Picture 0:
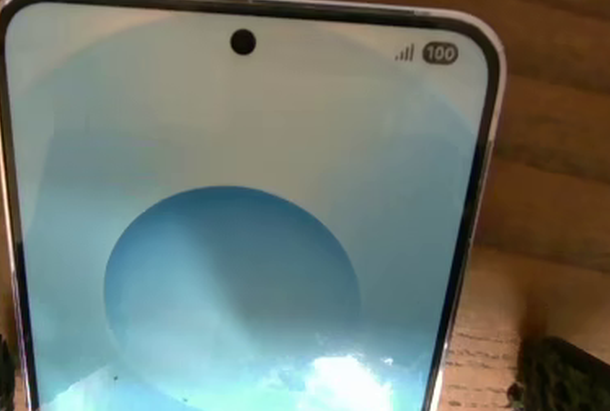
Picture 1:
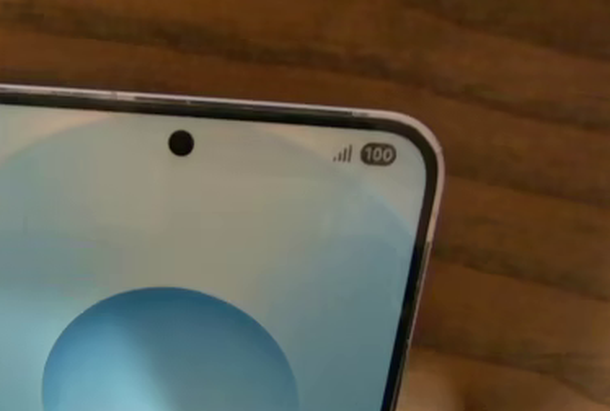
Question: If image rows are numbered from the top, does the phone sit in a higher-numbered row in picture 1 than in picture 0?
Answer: yes

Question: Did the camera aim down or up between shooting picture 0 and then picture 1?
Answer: up

